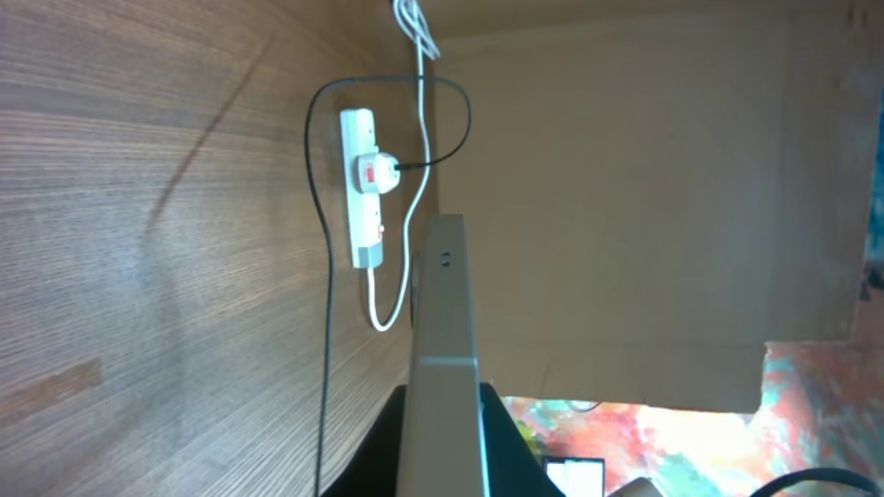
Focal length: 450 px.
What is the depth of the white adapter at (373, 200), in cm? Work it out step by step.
Physical size ≈ 20.3 cm
Endpoints: (366, 109), (379, 263)
Apparent size = √((379 - 366)² + (263 - 109)²) = 155 px
Depth = focal length · physical size / apparent size = 450 · 20.3 / 155 = 58.9 cm
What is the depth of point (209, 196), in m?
0.35
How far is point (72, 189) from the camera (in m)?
0.25
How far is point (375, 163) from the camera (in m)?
0.55
